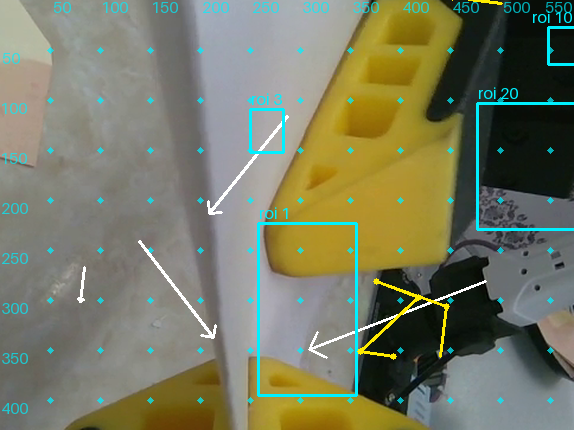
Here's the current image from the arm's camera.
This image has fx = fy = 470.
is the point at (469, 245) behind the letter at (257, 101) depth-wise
yes

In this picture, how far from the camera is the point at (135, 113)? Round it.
18 inches

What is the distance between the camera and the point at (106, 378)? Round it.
13 inches

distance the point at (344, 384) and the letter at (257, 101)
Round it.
18 inches

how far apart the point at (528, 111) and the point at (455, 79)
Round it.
2 inches

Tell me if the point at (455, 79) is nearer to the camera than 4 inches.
yes

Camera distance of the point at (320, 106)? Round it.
4 inches

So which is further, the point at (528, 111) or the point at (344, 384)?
the point at (344, 384)

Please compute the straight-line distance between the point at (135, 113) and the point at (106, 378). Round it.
10 inches

